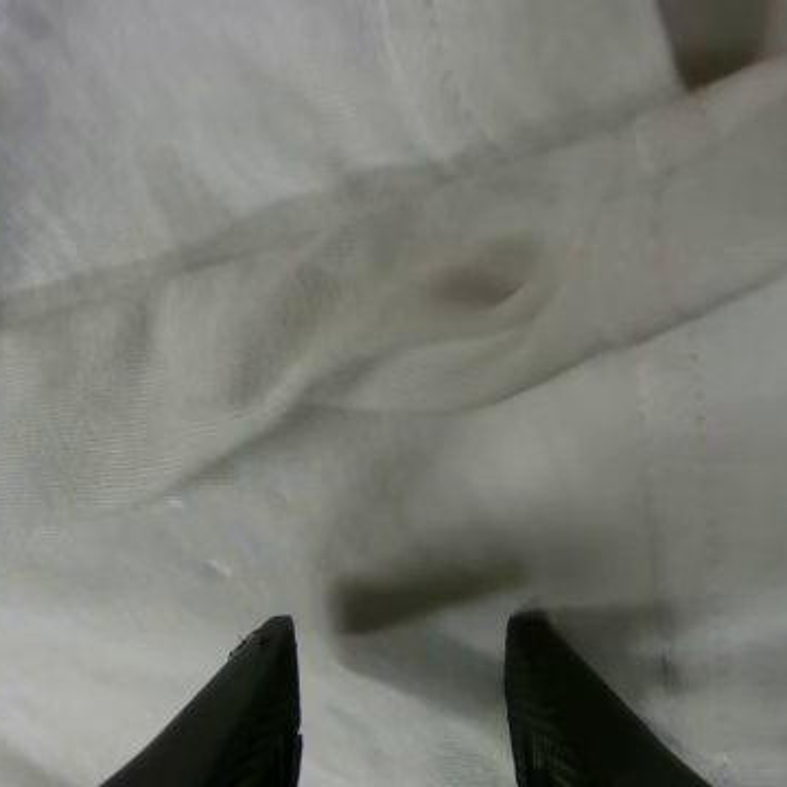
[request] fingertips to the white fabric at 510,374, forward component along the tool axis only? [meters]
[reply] 0.005
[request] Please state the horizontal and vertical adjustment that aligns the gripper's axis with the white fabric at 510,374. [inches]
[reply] right 0.4, then up 1.5
